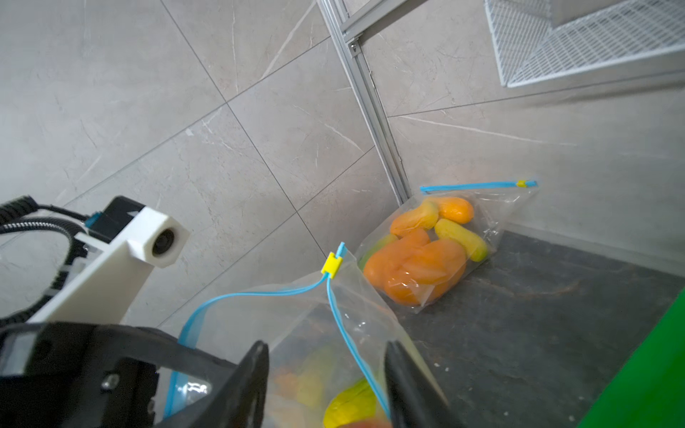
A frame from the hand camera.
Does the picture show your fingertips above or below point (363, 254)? below
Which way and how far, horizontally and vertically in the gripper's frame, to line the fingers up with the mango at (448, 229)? right: 0.225 metres and down: 0.145 metres
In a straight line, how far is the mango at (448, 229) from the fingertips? approx. 0.437 metres
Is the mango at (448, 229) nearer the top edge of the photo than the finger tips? yes
